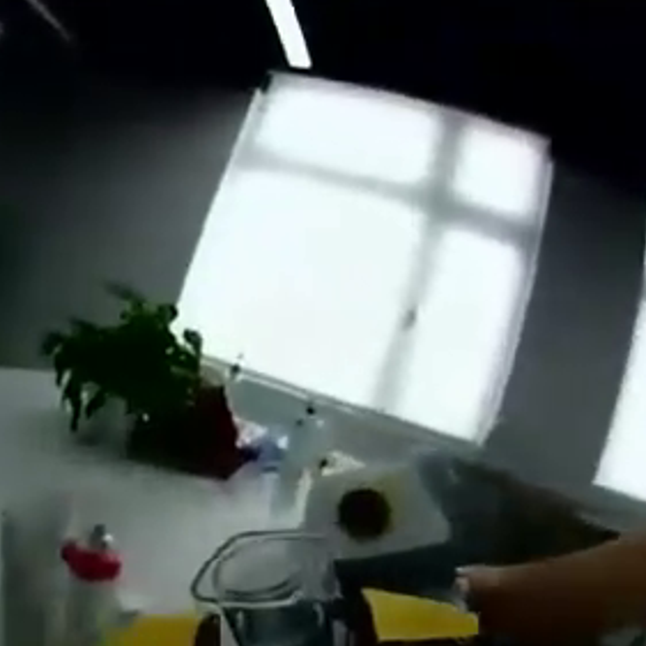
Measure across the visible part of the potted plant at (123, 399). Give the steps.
Physical size ≈ 30.9 cm
Edges: (71, 420), (199, 369)
Size in the image = √((199 − 71)² + (420 − 369)²) = 138 px
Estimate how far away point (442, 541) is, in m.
0.215
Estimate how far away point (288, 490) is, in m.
1.171
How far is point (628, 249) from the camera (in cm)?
211.7
